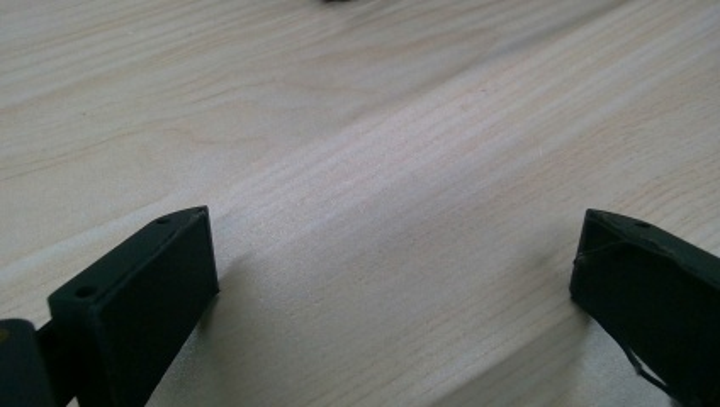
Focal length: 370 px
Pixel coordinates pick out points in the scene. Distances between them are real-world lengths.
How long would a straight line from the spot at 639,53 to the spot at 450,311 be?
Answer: 12.3 centimetres
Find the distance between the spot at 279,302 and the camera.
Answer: 9.9 centimetres
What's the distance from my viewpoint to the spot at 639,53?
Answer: 13.6 centimetres
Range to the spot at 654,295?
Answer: 6.5 centimetres
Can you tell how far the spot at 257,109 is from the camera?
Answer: 12.6 centimetres
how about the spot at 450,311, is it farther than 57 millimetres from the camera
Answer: yes
